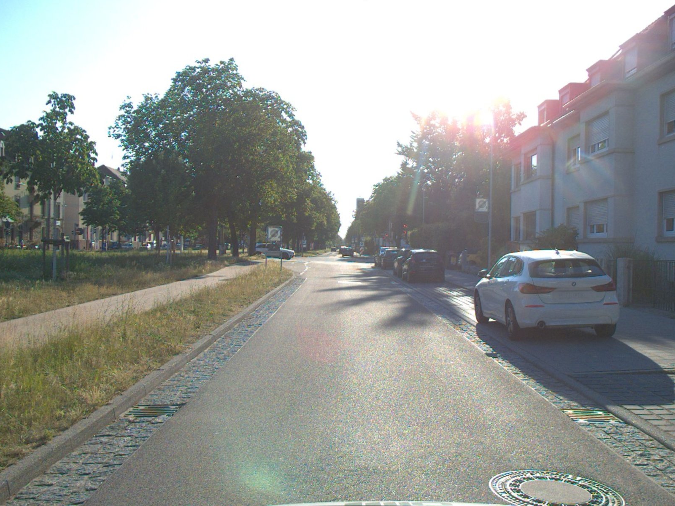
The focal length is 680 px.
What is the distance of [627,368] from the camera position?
8599 mm

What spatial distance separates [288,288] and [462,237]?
2618 cm

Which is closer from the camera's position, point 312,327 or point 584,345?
point 584,345

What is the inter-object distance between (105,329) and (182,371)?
2003 millimetres

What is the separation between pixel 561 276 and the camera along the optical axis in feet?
35.8

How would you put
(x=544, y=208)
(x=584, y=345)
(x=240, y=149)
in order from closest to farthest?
1. (x=584, y=345)
2. (x=544, y=208)
3. (x=240, y=149)

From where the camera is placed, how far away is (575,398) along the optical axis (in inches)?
278

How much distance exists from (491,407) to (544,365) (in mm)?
2921

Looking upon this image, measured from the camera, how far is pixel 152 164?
3800 cm

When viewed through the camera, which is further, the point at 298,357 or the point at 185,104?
the point at 185,104

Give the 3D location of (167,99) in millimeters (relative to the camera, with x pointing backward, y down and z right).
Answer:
(-39751, -8475, -9839)

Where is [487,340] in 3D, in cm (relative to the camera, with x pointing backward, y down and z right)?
(-1145, 142, 254)

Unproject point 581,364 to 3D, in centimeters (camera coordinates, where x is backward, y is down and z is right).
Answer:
(-892, 141, 323)

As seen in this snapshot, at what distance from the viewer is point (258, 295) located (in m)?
18.6

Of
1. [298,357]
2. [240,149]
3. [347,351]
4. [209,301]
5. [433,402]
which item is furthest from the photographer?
[240,149]

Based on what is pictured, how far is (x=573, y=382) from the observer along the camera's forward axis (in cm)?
802

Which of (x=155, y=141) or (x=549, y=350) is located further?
(x=155, y=141)

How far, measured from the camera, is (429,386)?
7.52m

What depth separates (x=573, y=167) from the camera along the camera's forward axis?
30.6 metres

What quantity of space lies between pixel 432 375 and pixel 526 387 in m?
1.11

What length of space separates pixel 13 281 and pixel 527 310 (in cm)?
1149

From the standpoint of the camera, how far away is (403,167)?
220ft

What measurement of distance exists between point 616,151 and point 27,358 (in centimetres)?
2162
